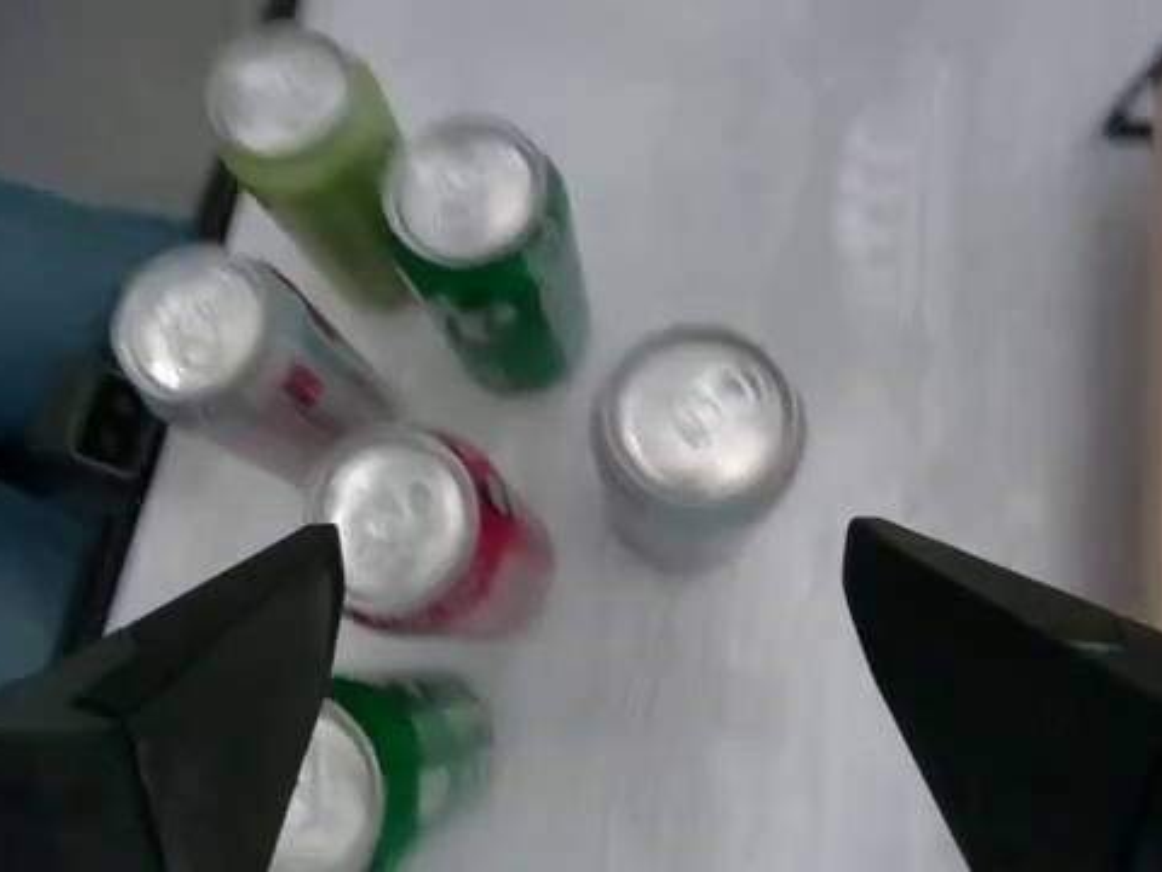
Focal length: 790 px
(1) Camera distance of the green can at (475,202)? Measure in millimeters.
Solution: 257 millimeters, roughly.
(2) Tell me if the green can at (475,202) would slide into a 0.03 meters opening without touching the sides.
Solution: No
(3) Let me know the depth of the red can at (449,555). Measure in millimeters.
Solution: Close to 227 millimeters.
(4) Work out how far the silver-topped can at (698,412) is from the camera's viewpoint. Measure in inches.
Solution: Looks like 9.0 inches.
